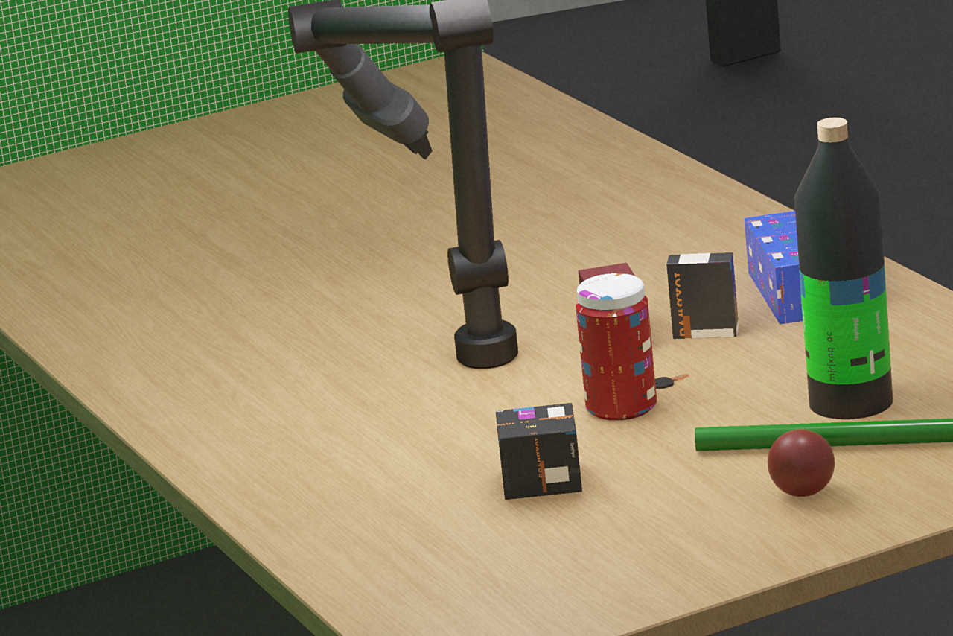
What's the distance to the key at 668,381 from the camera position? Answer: 3.74 m
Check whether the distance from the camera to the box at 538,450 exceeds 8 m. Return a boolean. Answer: false
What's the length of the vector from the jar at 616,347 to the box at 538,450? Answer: 0.19 m
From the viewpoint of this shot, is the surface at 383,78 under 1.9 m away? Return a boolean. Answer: false
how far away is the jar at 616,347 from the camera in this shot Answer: 3.63 m
